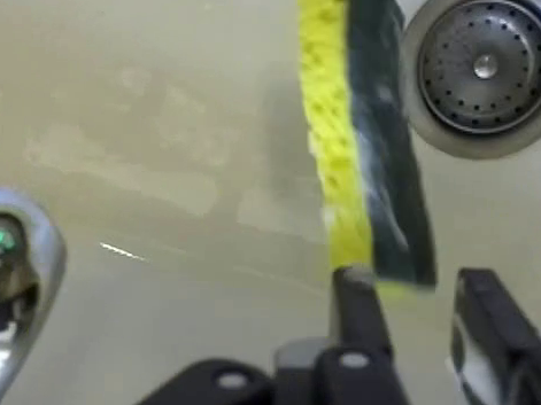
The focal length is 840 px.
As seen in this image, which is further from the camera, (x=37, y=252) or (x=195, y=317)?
(x=195, y=317)

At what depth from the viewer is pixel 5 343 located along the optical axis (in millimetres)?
151

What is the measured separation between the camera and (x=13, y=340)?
0.498ft

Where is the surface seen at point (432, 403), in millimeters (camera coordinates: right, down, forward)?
(102, 127, 526)

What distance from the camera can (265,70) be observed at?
0.507m

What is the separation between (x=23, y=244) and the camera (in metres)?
0.154

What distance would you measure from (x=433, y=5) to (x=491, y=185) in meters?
0.119

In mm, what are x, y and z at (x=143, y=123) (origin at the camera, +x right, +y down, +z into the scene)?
(-78, -48, 516)

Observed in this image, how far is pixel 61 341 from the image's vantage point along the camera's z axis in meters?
0.465

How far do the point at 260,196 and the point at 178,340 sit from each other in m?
0.103

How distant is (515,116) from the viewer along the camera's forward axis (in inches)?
20.72

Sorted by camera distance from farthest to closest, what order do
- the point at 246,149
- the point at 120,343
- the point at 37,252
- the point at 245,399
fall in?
the point at 246,149, the point at 120,343, the point at 37,252, the point at 245,399

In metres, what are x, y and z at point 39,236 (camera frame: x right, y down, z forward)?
(-0.043, 0.007, 0.157)

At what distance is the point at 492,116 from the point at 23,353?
16.63 inches

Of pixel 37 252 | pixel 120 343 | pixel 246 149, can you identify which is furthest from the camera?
pixel 246 149

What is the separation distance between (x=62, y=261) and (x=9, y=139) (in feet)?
1.238

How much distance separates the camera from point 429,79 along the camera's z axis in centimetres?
51.9

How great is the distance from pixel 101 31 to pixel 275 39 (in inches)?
4.02

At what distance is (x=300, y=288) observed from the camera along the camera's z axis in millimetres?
549

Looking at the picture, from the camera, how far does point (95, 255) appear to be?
53.0 cm

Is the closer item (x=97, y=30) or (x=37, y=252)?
(x=37, y=252)

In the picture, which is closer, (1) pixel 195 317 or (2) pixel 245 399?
(2) pixel 245 399

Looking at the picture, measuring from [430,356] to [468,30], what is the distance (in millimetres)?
210
